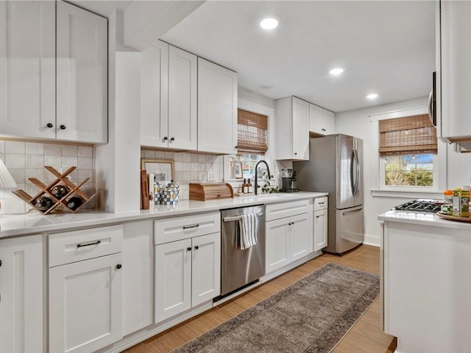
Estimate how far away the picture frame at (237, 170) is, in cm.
357.5
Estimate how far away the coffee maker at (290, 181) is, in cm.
421.1
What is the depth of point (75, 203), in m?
1.902
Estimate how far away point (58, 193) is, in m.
1.890
